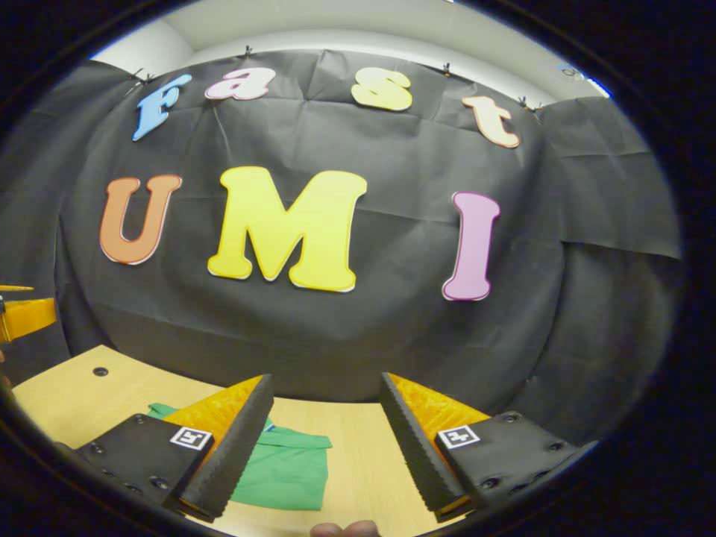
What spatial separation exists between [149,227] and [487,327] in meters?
0.956

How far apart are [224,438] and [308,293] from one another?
46.2 cm

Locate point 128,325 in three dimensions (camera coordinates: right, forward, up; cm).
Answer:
(-62.8, 41.6, -18.0)

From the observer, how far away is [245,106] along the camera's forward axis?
0.494 metres

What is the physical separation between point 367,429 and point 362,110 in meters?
0.971

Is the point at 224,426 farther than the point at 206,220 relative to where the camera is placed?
No

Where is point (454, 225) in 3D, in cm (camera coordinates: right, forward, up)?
(24.6, 56.3, 12.1)

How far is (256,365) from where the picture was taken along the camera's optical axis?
0.502 m

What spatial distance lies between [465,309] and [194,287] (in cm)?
67.2

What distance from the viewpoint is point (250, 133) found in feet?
1.656

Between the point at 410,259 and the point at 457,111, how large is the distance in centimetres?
68.7

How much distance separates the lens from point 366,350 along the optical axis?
542 millimetres

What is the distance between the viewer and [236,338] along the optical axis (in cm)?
48.8

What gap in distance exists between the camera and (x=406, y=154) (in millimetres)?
579

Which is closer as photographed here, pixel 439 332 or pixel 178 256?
pixel 178 256

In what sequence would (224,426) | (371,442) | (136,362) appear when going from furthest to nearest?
1. (136,362)
2. (371,442)
3. (224,426)

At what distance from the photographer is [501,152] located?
0.626 metres

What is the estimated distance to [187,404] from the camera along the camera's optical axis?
35.8 cm

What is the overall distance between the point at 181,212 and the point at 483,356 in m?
0.933

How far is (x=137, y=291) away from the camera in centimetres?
42.7

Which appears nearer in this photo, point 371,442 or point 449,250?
point 371,442

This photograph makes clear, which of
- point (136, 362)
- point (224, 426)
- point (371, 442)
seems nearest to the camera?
point (224, 426)

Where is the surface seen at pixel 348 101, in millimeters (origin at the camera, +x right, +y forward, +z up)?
(-3, 575, 588)
